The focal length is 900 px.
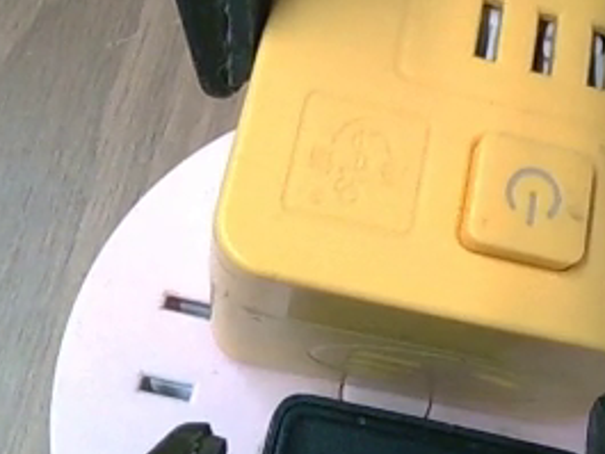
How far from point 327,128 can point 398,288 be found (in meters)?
0.02

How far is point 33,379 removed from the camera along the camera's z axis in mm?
172

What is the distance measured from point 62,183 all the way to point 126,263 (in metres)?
0.04

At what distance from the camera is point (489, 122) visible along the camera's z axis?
0.09 meters

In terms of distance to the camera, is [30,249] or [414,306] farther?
[30,249]

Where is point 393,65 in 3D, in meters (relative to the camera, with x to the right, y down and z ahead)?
(0.009, -0.017, 0.091)

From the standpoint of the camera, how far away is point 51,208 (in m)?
0.18

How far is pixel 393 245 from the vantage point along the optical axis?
0.09m

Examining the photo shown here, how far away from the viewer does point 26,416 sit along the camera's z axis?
170 mm

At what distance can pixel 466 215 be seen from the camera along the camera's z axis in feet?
0.28

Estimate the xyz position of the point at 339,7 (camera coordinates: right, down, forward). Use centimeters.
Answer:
(0.4, -2.3, 9.2)

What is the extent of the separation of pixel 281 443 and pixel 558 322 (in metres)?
0.03

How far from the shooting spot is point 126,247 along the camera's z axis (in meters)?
0.16

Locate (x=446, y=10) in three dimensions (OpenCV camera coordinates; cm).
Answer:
(1.5, -2.3, 9.3)

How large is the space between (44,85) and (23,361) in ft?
0.19

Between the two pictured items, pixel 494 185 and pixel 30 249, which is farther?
pixel 30 249

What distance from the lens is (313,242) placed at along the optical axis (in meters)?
0.09

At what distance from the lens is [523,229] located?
84 mm

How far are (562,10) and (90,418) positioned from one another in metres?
0.10

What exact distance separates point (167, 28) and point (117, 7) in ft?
0.04

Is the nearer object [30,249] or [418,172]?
[418,172]
